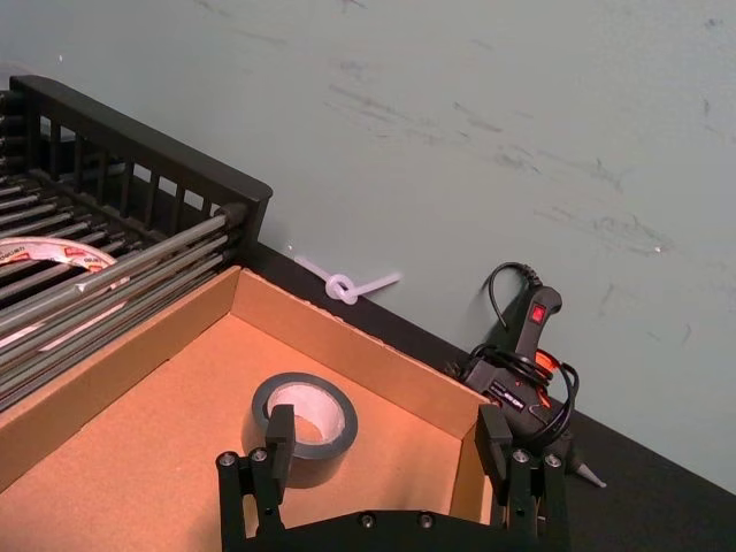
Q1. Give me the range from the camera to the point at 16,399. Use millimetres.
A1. 186 millimetres

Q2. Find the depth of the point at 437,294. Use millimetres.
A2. 391 millimetres

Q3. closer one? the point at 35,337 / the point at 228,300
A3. the point at 35,337

